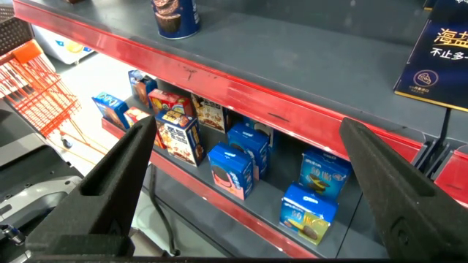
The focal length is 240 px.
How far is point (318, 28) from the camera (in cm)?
34.4
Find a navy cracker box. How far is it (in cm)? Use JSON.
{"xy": [433, 81], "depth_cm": 21.0}
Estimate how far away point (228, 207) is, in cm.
63.2
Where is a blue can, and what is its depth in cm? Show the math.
Position in the image: (176, 14)
Endpoints: (156, 19), (199, 19)
Apparent span = 199 - 156 = 43 px
True span ~ 6.3 cm
Distance from the camera = focal length * true span / apparent span = 240 * 6.3 / 43 = 35.2 cm
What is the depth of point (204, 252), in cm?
94.6
